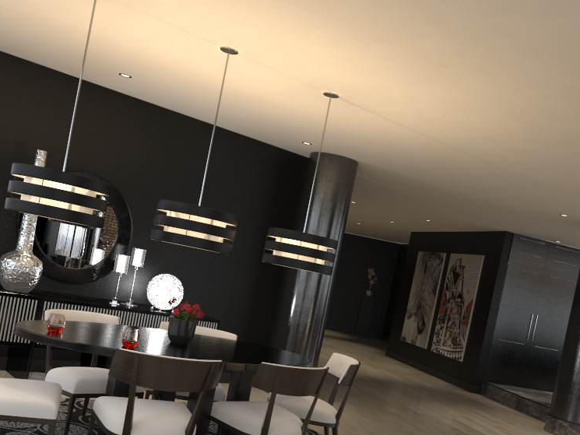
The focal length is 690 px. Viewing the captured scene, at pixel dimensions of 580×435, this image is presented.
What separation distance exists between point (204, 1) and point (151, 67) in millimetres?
1792

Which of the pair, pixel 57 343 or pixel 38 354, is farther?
pixel 38 354

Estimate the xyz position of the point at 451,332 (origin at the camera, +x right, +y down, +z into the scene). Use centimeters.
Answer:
(289, 204, 1200)

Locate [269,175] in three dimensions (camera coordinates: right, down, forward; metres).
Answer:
(-0.22, -0.46, 7.90)

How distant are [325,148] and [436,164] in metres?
1.19

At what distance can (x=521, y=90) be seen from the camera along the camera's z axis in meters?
4.22

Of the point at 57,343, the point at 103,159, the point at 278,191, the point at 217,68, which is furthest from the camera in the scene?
the point at 278,191

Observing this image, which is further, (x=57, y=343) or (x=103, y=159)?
(x=103, y=159)

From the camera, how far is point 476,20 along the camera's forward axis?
337 cm

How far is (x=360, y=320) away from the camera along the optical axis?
18.6 m

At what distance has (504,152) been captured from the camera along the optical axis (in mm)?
5868

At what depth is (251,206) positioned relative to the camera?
7.77m

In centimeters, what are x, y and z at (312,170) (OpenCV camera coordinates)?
(25, -52, 772)

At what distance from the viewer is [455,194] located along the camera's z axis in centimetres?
858

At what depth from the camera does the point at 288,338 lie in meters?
7.50

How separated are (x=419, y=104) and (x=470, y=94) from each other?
1.80ft

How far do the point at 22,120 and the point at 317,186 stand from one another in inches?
117

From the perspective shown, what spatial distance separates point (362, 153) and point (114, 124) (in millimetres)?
2471

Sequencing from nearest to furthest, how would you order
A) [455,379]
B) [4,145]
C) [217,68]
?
[217,68]
[4,145]
[455,379]

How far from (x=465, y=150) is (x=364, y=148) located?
3.85 ft

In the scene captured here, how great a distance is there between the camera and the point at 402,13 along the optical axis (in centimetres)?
350

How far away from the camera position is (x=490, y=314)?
435 inches
